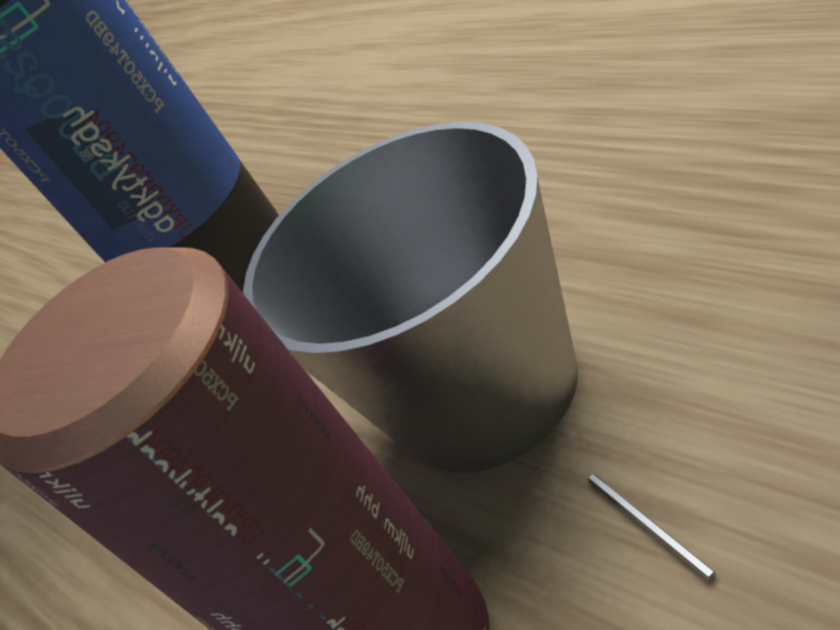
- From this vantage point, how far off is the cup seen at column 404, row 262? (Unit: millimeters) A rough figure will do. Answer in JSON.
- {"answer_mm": 309}
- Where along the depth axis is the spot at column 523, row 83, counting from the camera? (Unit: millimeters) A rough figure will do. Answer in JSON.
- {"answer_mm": 428}
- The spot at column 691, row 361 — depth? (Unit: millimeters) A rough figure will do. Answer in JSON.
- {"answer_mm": 276}
